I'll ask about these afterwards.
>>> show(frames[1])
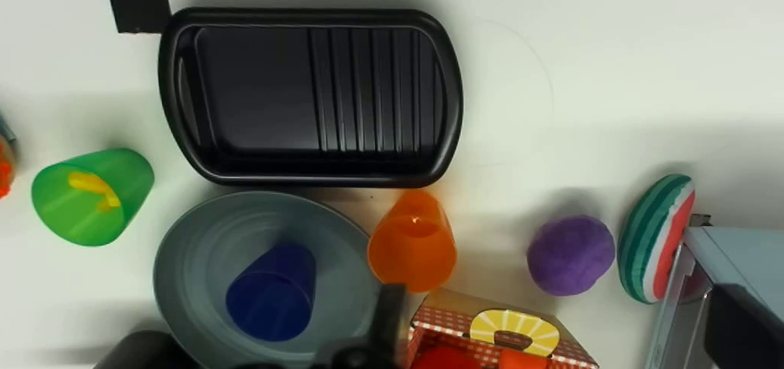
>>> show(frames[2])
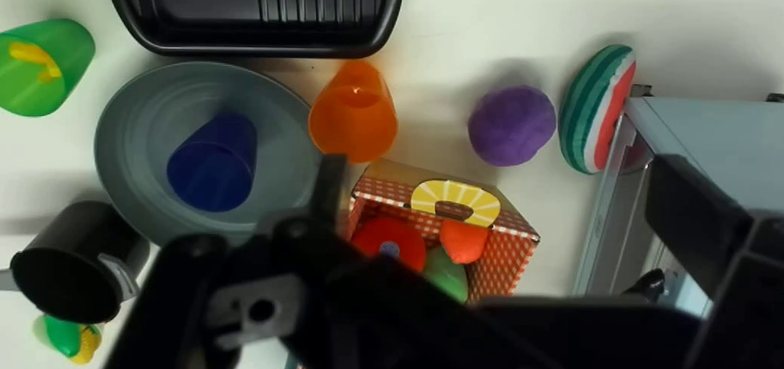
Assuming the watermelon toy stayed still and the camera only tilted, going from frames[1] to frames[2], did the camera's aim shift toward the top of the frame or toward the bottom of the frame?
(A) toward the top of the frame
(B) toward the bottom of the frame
(B) toward the bottom of the frame
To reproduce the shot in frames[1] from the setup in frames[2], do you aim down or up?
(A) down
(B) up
(B) up
